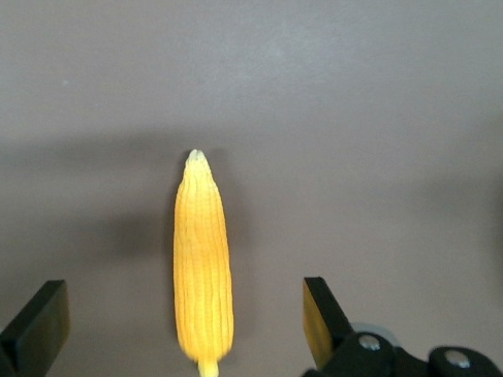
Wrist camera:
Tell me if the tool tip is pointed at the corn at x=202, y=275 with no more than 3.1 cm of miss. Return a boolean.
false
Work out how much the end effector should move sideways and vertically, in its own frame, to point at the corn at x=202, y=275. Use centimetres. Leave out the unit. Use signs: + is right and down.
0.4, 6.7
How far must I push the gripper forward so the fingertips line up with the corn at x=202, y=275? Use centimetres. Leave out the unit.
14.8
